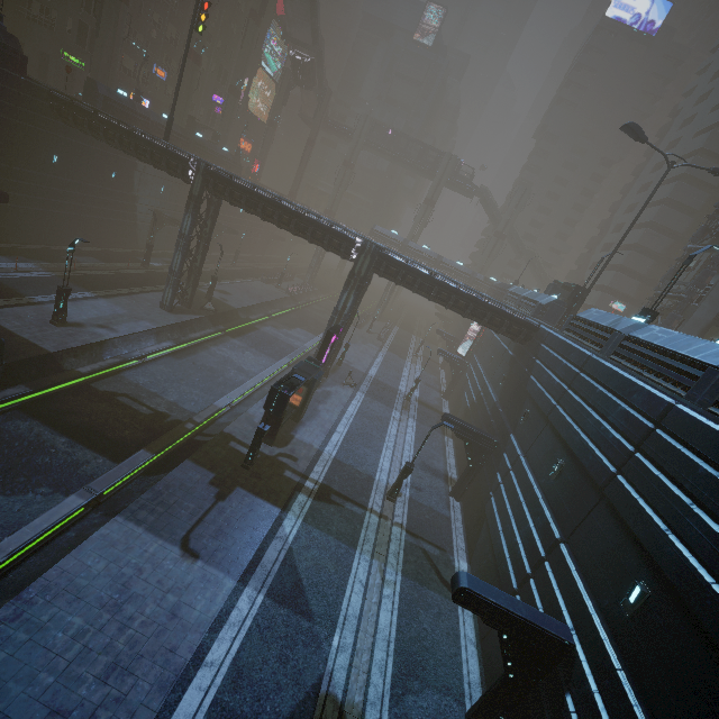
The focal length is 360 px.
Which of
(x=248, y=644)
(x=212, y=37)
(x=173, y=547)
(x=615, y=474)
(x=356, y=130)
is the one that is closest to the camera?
(x=248, y=644)

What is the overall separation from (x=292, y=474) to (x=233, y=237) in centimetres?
5048

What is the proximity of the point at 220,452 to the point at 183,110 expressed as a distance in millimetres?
45758

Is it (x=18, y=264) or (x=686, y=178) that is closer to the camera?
(x=18, y=264)

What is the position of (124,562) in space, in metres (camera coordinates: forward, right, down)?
(11.77, -7.71, 6.64)

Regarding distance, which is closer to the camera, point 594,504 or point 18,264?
point 594,504

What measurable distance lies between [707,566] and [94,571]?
54.0 feet

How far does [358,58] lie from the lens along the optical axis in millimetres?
77250

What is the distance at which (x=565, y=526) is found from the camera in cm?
1318

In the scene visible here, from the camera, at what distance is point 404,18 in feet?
238

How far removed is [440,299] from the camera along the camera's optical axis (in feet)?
82.9

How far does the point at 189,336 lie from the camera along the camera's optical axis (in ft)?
93.6

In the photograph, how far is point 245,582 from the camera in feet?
42.2

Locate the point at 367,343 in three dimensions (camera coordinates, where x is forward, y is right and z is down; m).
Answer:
(47.28, 1.11, -2.14)

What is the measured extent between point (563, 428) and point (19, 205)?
40.8m

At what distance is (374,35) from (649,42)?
51592 millimetres

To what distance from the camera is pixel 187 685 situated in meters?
9.73

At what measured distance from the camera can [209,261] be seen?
5016 centimetres

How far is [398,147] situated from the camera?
6569 cm

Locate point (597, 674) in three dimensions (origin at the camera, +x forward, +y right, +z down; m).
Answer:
(9.20, 6.08, 8.07)

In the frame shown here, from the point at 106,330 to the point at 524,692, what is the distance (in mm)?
27685

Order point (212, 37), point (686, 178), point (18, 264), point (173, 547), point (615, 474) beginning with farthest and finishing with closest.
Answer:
1. point (212, 37)
2. point (686, 178)
3. point (18, 264)
4. point (173, 547)
5. point (615, 474)

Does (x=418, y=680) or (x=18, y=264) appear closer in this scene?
(x=418, y=680)
